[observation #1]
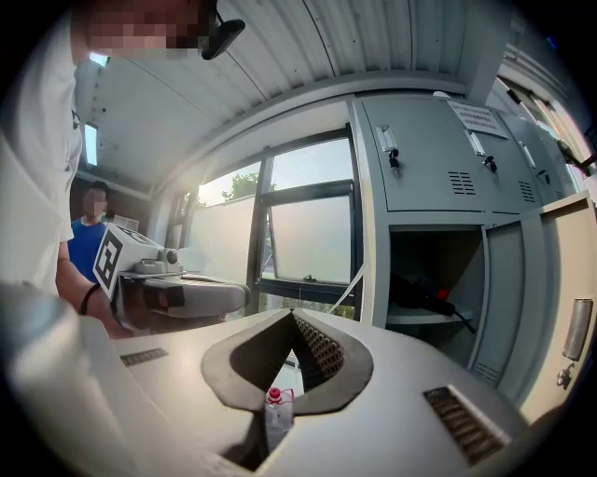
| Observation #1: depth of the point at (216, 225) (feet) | 5.7 |
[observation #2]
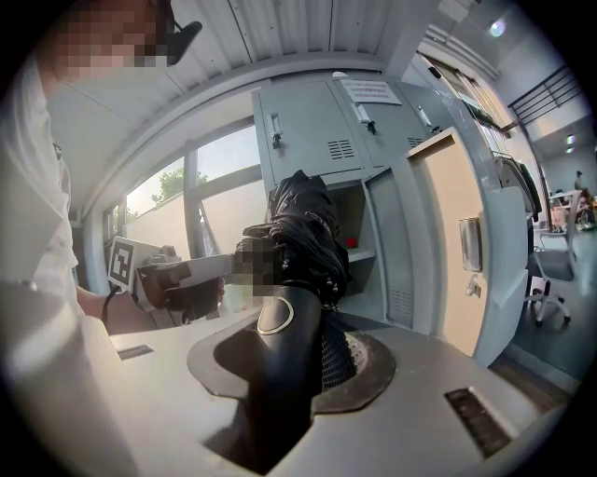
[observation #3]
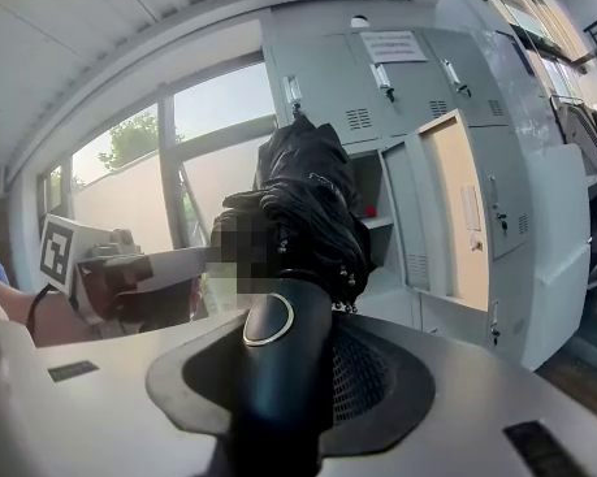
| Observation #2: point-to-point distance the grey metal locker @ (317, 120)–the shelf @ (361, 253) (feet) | 1.5 |
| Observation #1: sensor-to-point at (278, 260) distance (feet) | 4.4 |
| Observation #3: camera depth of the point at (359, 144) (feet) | 1.7 |
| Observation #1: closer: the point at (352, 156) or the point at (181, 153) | point at (352, 156) |
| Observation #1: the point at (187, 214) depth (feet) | 7.0 |
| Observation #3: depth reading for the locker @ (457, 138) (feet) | 1.0 |
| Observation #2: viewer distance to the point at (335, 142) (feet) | 1.2 |
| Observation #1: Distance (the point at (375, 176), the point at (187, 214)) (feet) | 9.4 |
